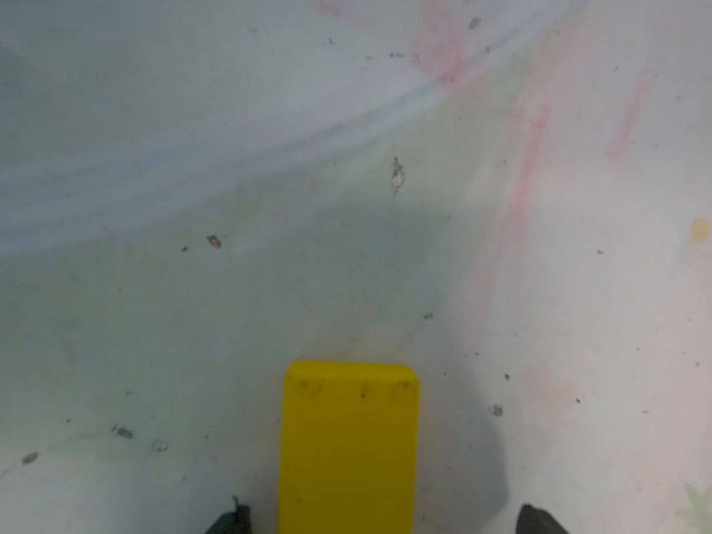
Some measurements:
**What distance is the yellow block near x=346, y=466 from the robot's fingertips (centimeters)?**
~2.2 centimeters.

